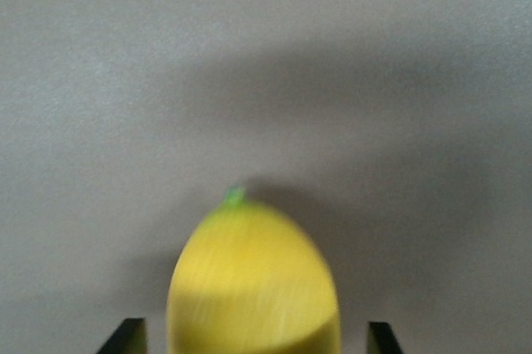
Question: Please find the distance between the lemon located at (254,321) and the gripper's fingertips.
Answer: I'd put it at 1.1in.

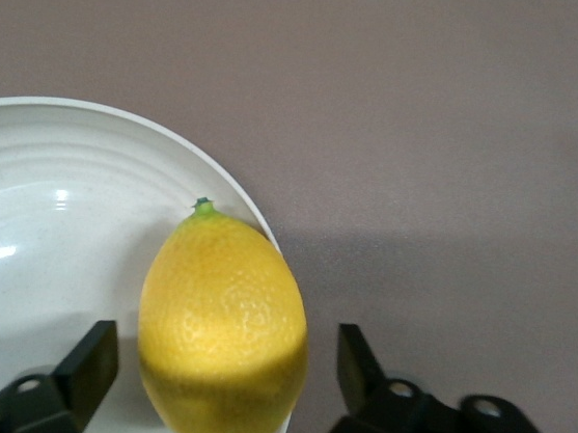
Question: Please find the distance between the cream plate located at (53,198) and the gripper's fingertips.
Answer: I'd put it at 3.7in.

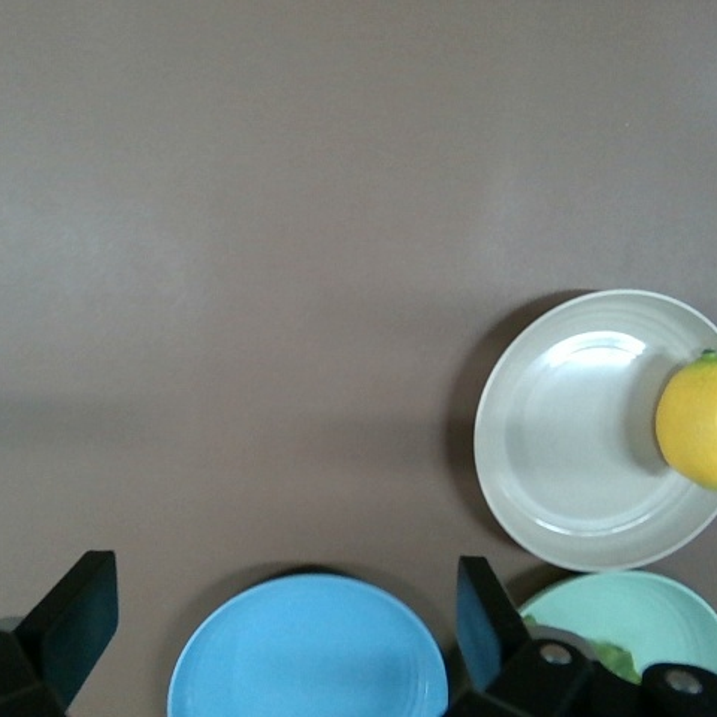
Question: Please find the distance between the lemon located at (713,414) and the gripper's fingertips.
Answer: I'd put it at 12.7in.

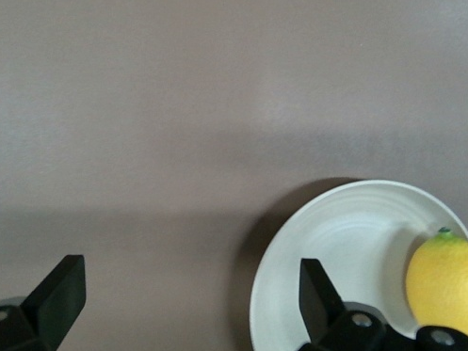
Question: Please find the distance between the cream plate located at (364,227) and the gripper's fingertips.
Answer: I'd put it at 7.6in.

